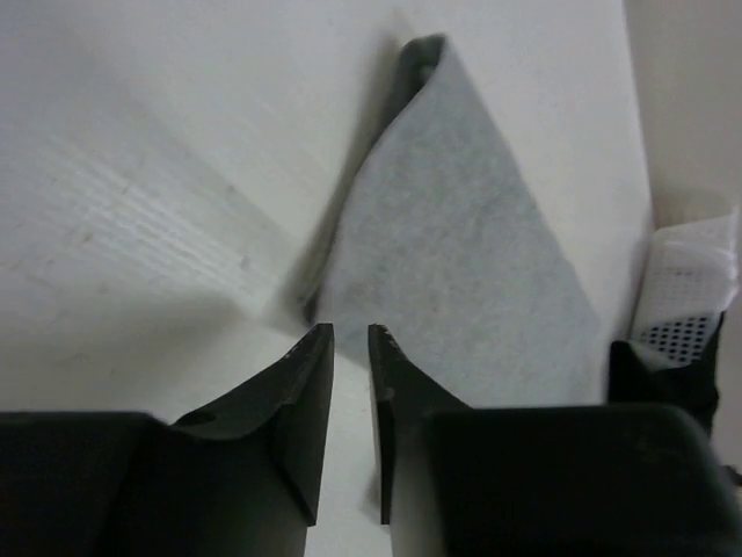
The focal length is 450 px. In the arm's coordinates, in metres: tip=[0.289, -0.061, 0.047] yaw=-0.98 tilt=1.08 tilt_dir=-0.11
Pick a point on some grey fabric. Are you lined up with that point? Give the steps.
Grey fabric: pixel (446, 255)
Spot straight below the gripper: (277, 320)
Offset right in the image ≈ 0.112 m
Offset up in the image ≈ 0.018 m
Image right, in the arm's axes = (cos(yaw), sin(yaw)) = (cos(-0.98), sin(-0.98)) = (0.557, -0.830)
Image up, in the arm's axes = (-sin(yaw), cos(yaw)) = (0.830, 0.557)
Move = offset right × image right + offset up × image up = 0.112 × (0.557, -0.830) + 0.018 × (0.830, 0.557) = (0.077, -0.083) m
Goal = tip + move = (0.289, -0.061) + (0.077, -0.083) = (0.366, -0.144) m
Length of the move = √(0.077² + (-0.083)²) = 0.113 m
Lined up (within 0.02 m)? 0.113 ≥ 0.02, so no
